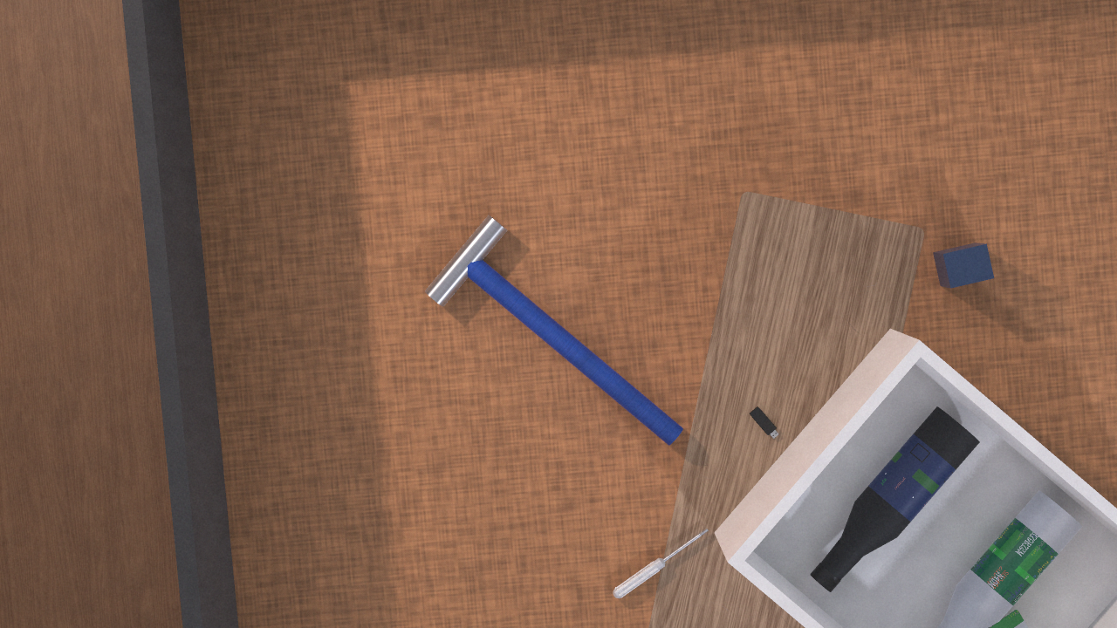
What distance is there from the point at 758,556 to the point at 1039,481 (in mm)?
324

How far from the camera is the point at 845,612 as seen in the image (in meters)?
2.089

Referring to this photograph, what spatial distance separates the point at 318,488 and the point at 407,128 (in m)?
0.412

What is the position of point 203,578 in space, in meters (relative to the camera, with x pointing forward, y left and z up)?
(1.931, 0.366, -0.274)

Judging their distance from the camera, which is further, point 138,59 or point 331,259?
point 331,259

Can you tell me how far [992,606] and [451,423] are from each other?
2.047 feet

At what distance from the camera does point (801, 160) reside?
206.2cm

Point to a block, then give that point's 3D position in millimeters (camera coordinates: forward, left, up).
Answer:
[963, 265], at (2013, -437, 52)

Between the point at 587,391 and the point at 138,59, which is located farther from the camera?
the point at 587,391

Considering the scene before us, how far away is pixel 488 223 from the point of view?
6.702 feet

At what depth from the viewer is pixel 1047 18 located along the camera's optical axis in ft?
6.732

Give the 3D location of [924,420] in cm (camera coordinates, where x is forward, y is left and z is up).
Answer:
(205.3, -40.2, -11.7)

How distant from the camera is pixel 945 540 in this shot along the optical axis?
208.4 centimetres

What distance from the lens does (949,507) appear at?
208.2 cm

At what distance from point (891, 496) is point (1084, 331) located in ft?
0.952

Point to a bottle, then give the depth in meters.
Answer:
(898, 493), 2.021 meters

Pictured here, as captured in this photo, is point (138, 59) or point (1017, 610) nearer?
point (138, 59)

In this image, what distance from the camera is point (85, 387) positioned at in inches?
115.70

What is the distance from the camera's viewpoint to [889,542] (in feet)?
6.838
